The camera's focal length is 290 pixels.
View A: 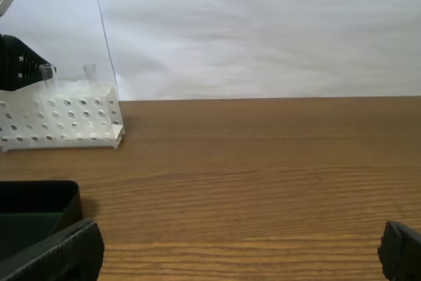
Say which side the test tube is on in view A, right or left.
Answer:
left
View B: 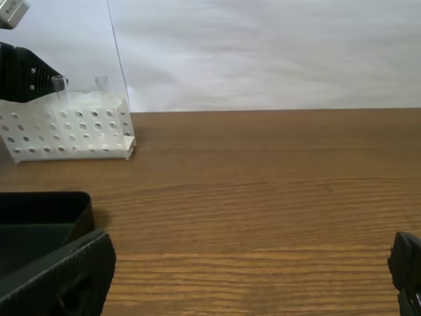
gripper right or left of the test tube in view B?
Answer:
right
